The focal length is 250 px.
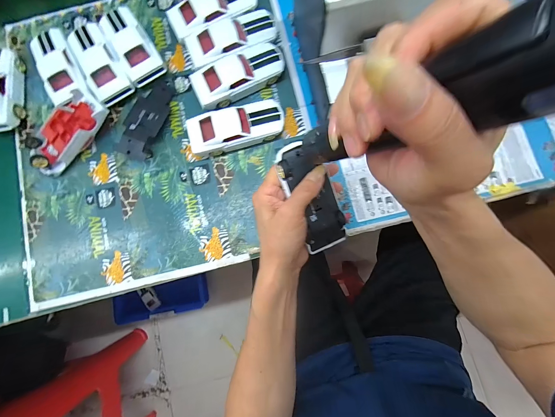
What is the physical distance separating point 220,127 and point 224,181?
2.86 inches

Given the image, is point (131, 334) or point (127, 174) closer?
point (127, 174)

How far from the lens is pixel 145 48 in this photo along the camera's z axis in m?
0.343

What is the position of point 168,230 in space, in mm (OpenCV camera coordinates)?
(-152, 31, 345)

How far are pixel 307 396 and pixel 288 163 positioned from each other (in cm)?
32.8

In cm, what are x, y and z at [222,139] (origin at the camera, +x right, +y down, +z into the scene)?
(-7.3, -9.0, 32.4)

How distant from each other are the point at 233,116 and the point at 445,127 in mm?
276

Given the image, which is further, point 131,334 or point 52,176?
point 131,334

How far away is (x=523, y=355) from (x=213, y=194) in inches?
14.95

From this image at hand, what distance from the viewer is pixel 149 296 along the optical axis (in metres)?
1.024

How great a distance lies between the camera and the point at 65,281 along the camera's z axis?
0.341 meters

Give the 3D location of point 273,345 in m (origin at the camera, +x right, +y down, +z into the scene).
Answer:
(-0.004, 0.158, 0.283)

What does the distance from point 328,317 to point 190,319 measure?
72.5 cm

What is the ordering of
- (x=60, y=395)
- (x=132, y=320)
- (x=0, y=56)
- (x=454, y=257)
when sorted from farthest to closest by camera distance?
(x=132, y=320)
(x=60, y=395)
(x=0, y=56)
(x=454, y=257)

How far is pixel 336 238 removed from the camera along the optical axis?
29.6cm

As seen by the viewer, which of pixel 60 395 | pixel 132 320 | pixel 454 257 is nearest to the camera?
pixel 454 257

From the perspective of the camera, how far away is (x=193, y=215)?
0.344 meters

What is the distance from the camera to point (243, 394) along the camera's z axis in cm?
29.4

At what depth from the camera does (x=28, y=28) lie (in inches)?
15.29

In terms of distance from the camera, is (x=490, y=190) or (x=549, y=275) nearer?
(x=549, y=275)

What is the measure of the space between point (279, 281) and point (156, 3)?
464 mm

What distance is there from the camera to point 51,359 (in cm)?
76.1

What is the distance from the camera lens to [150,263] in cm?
33.8
